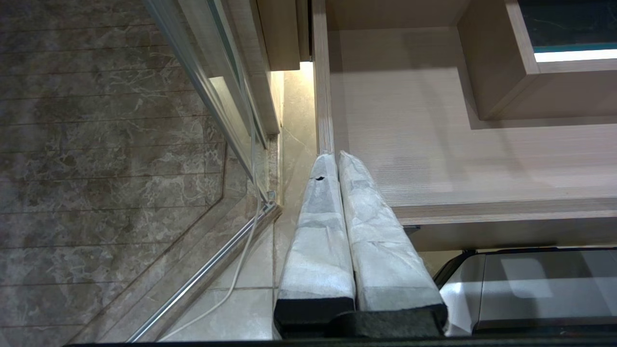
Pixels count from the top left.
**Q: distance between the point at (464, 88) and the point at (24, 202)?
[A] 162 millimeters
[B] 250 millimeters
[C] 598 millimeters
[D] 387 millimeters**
[C] 598 millimeters

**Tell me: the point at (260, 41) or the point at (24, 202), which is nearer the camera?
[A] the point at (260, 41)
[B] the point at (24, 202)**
[A] the point at (260, 41)

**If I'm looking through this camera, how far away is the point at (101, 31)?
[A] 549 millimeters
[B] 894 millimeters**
[A] 549 millimeters

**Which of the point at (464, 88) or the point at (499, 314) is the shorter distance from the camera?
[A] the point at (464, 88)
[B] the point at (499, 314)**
[B] the point at (499, 314)

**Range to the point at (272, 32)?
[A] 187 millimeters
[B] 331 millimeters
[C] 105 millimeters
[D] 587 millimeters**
[B] 331 millimeters

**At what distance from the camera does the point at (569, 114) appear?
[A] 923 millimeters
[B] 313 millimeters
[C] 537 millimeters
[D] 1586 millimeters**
[B] 313 millimeters

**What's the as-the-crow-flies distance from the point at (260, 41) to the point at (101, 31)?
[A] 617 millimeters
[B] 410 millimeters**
[B] 410 millimeters

